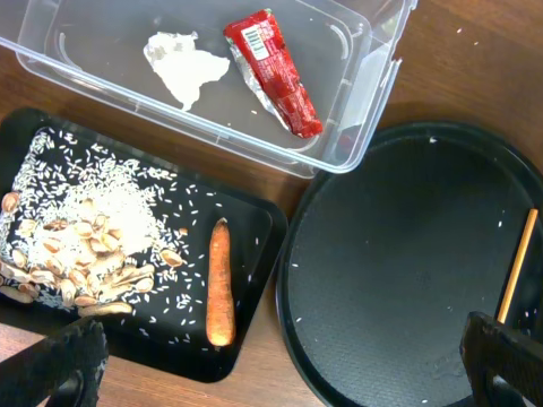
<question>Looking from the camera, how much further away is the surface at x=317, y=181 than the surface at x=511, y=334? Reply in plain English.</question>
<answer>12.3 inches more distance.</answer>
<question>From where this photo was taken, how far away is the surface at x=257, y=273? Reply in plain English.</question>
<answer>15.5 inches from the camera.</answer>
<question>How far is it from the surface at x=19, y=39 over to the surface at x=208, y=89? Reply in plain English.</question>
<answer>It comes to 7.2 inches.</answer>
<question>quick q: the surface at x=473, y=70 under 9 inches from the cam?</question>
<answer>no</answer>
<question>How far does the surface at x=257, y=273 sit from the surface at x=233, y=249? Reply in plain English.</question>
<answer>About 1.4 inches.</answer>
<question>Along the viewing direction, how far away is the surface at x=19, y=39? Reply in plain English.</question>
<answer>Depth: 14.2 inches.</answer>
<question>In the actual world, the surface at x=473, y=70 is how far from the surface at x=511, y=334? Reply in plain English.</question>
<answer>Roughly 17.7 inches in a straight line.</answer>
